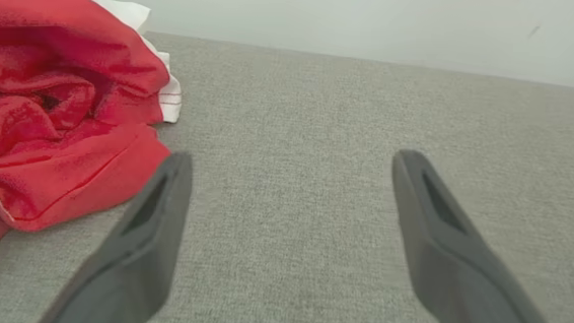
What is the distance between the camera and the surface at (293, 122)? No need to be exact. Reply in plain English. Maybe 32 cm.
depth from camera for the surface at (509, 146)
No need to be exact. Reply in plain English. The camera is 32 cm from the surface at (509, 146).
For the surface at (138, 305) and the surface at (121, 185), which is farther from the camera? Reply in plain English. Probably the surface at (121, 185).
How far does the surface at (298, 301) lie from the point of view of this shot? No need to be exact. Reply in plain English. It's about 21 cm away.
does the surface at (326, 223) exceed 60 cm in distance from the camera no
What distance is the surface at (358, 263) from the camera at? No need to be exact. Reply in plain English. Roughly 23 cm from the viewpoint.
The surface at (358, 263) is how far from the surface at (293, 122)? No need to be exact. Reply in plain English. Best guess: 12 cm.
